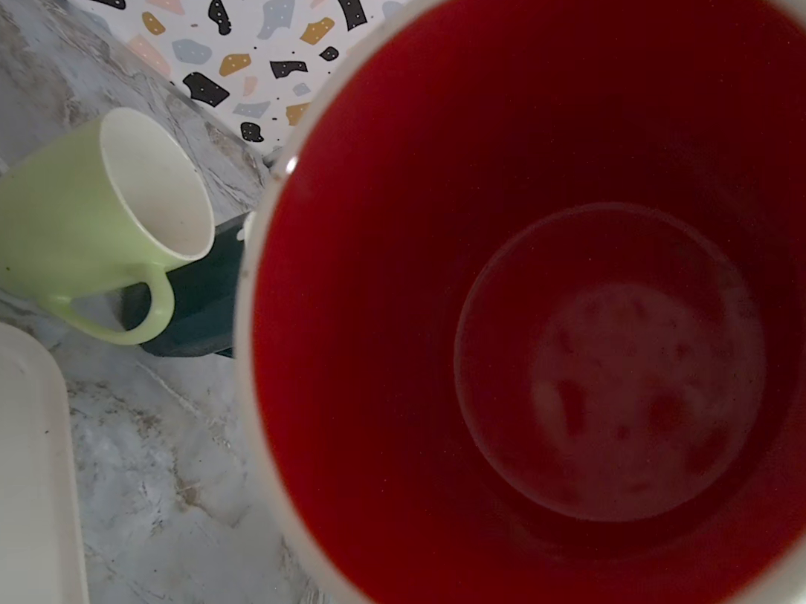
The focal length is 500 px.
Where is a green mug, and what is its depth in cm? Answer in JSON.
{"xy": [96, 217], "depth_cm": 24.8}
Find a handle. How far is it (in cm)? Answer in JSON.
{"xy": [160, 291], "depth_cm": 26.9}
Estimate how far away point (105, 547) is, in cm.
29.3
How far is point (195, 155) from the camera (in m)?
0.512
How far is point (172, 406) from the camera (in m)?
0.377
